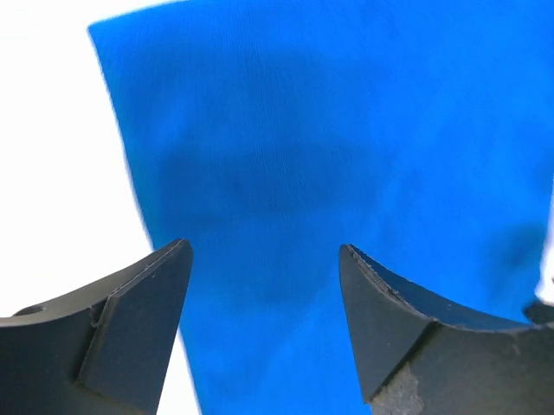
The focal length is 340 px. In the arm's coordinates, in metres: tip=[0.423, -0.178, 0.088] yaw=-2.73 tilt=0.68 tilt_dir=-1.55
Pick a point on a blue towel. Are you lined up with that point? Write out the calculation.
Blue towel: at (293, 129)
Spot straight below the gripper: (240, 216)
Offset right in the picture: about 0.031 m
Offset up in the picture: about 0.050 m
Picture right, in the arm's axes = (cos(yaw), sin(yaw)) = (cos(-2.73), sin(-2.73)) = (-0.916, -0.400)
Picture up, in the arm's axes = (-sin(yaw), cos(yaw)) = (0.400, -0.916)
Move = offset right * picture right + offset up * picture up = 0.031 * (-0.916, -0.400) + 0.050 * (0.400, -0.916) = (-0.008, -0.058) m
New position = tip + move = (0.423, -0.178) + (-0.008, -0.058) = (0.415, -0.236) m
Distance to move = sqrt((-0.008)^2 + (-0.058)^2) = 0.059 m
Lined up (within 0.02 m)? 0.059 >= 0.02, so no
